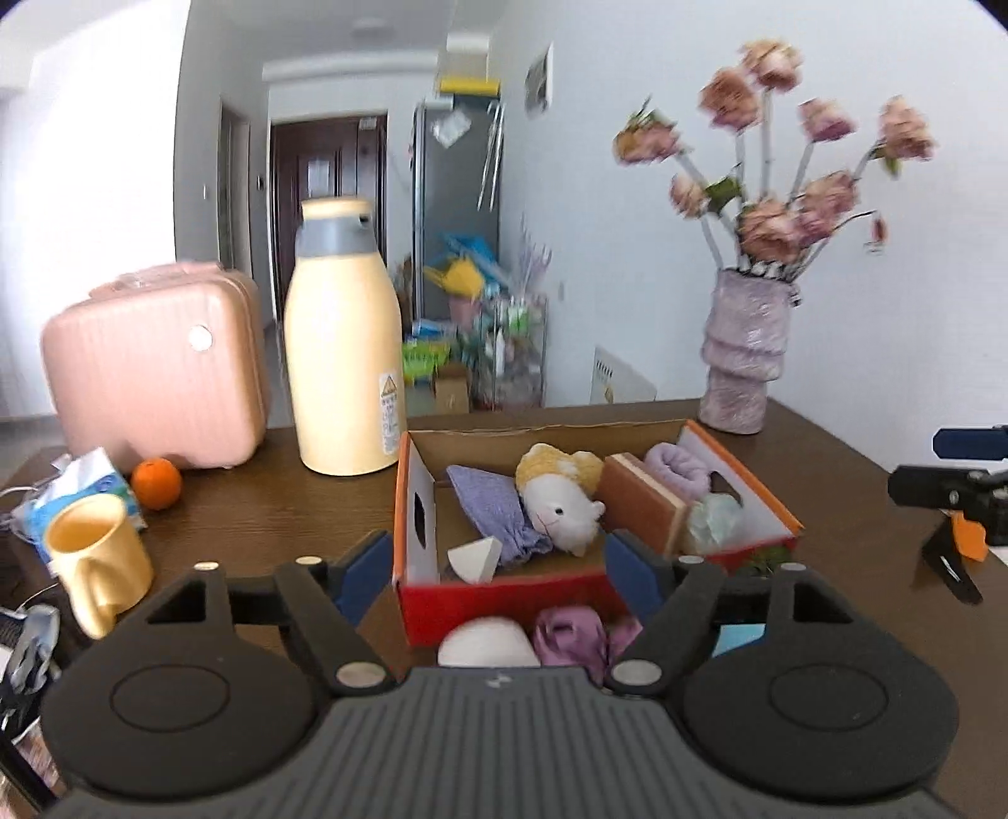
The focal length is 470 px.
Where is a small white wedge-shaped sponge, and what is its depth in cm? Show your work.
Position in the image: (474, 559)
Edge pixels: (453, 571), (501, 554)
Apparent size = sqrt((501 - 453)**2 + (571 - 554)**2) = 51 px
Actual size ~ 4.1 cm
Distance from the camera = focal length * actual size / apparent size = 470 * 4.1 / 51 = 37.8 cm
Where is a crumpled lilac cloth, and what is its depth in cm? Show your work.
Position in the image: (498, 504)
Edge pixels: (472, 526), (519, 497)
Apparent size = sqrt((519 - 472)**2 + (526 - 497)**2) = 55 px
Actual size ~ 5.1 cm
Distance from the camera = focal length * actual size / apparent size = 470 * 5.1 / 55 = 43.6 cm
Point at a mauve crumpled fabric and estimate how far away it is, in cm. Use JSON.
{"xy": [571, 637], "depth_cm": 26.6}
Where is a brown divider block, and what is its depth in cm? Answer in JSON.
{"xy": [643, 504], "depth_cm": 40.1}
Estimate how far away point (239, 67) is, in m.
2.470
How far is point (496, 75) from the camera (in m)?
2.620
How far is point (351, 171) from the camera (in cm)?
400.9
